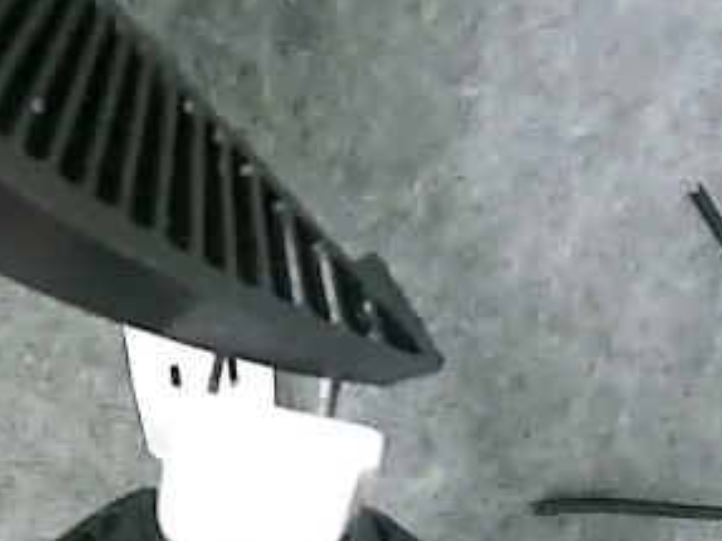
the depth at the white two-prong plug at column 247, row 471? Use meters. Answer in a sentence.

The distance from the camera to the white two-prong plug at column 247, row 471 comes out to 0.121 metres.

Do you think the surface at column 373, row 200 or the surface at column 54, row 260 is closer to the camera? Answer in a sentence.

Depth-wise, of the surface at column 373, row 200 and the surface at column 54, row 260, the nearer is the surface at column 54, row 260.

What's the distance from my viewpoint to the surface at column 69, row 54? Use meters. Answer in a sentence.

The surface at column 69, row 54 appears at a camera distance of 0.095 metres.

Can you tell if the surface at column 18, row 386 is more than 0.6 metres away from the camera?

No.

What distance is there between the surface at column 373, row 200 and the white two-prong plug at column 247, row 471? Use meters. Answer in a sentence.

Going straight from the surface at column 373, row 200 to the white two-prong plug at column 247, row 471 covers 0.138 metres.

Distance from camera to the surface at column 215, row 517: does it exceed 0.088 metres?

Yes.

